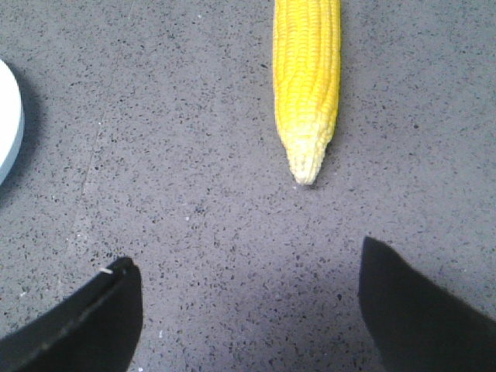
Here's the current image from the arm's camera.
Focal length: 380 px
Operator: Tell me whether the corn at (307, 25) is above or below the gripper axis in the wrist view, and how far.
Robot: The corn at (307, 25) is 7.6 centimeters up.
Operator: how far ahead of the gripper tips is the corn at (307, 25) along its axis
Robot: About 19.6 centimeters along the axis.
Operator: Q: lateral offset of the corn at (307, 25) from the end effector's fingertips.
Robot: It's 3.9 centimeters to the right.
